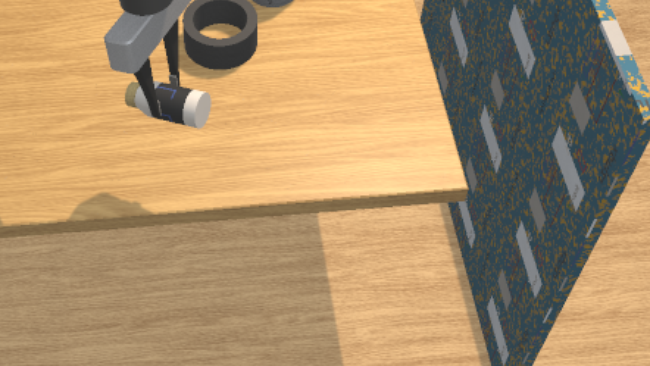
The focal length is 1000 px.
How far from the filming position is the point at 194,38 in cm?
135.7

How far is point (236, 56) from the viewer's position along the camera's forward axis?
137.8cm

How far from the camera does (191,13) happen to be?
1.384m

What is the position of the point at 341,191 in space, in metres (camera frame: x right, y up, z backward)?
(0.020, -0.011, -1.283)

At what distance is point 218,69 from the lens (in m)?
1.390

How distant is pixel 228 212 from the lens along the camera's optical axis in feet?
4.154

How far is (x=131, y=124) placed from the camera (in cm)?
132.5

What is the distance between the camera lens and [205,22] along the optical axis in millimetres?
1429

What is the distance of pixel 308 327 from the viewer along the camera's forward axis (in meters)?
1.933

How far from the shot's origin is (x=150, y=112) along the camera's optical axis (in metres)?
1.154
